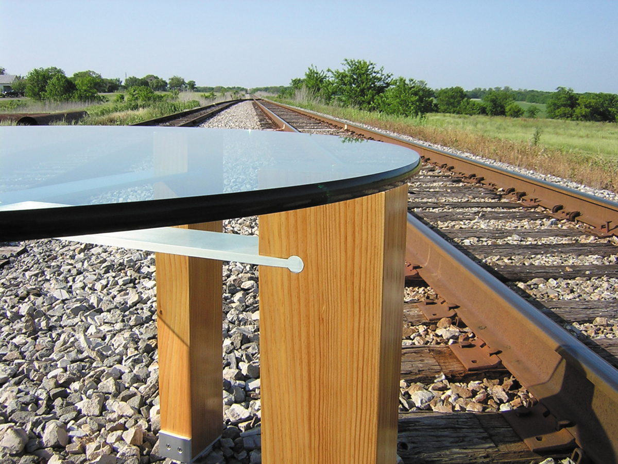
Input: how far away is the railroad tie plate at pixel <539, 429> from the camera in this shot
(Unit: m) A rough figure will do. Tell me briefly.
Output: The depth of the railroad tie plate at pixel <539, 429> is 1.38 m.
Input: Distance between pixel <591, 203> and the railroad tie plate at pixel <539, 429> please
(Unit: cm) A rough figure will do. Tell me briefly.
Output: The estimated distance from the railroad tie plate at pixel <539, 429> to pixel <591, 203> is 80 cm.
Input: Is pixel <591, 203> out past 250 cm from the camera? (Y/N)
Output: N
